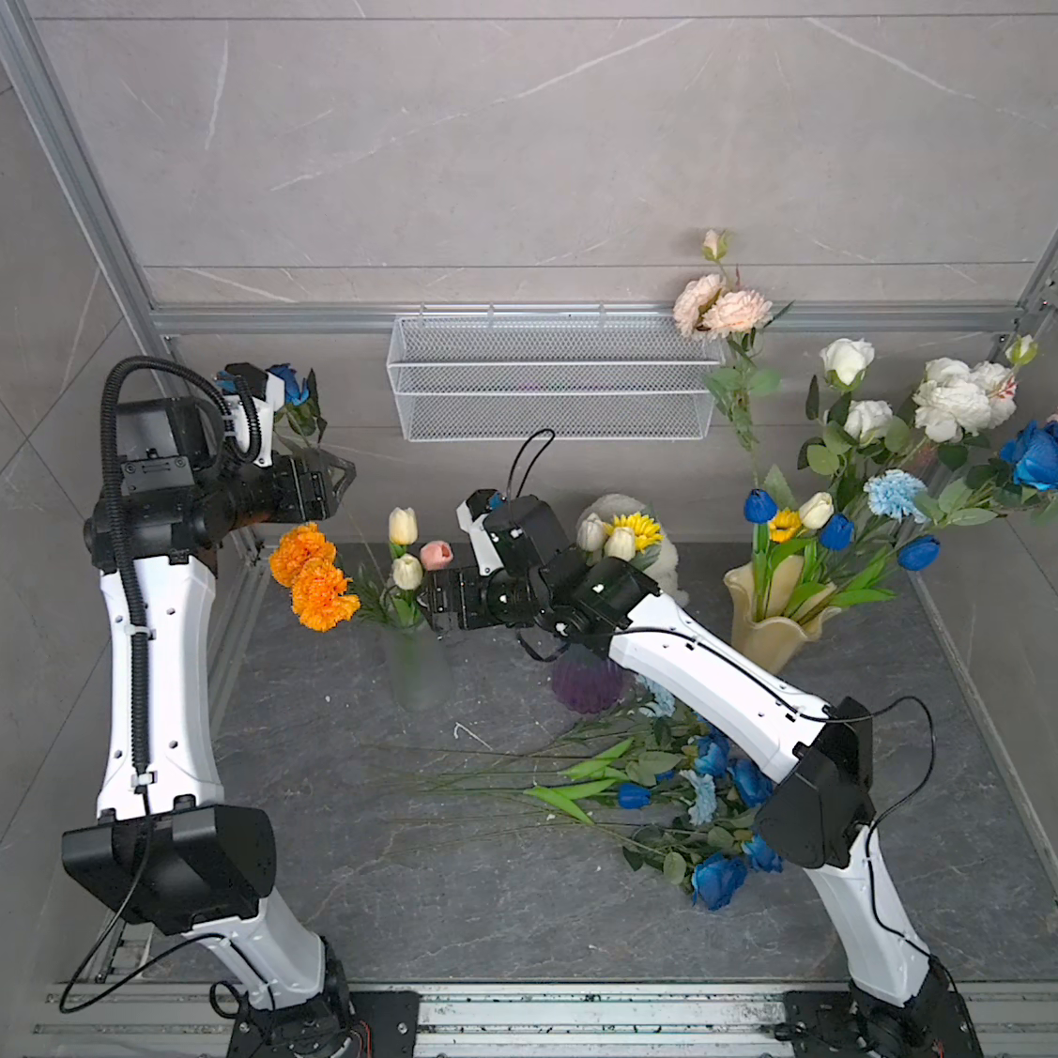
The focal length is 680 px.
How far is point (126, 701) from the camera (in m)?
0.452
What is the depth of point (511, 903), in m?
0.841
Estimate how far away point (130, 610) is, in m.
0.469
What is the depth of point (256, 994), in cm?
60.8
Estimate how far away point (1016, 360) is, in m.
0.752
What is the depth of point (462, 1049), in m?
0.747
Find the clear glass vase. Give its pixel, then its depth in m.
(422, 669), 1.044 m
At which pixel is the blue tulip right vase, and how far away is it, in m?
(921, 554), 0.755 m
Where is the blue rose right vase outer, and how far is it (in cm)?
(1043, 455), 61.0 cm
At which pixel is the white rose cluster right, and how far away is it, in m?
(955, 398), 0.730 m
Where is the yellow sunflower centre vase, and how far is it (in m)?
(647, 530), 0.857 m
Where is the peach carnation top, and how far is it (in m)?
(702, 308), 0.823 m
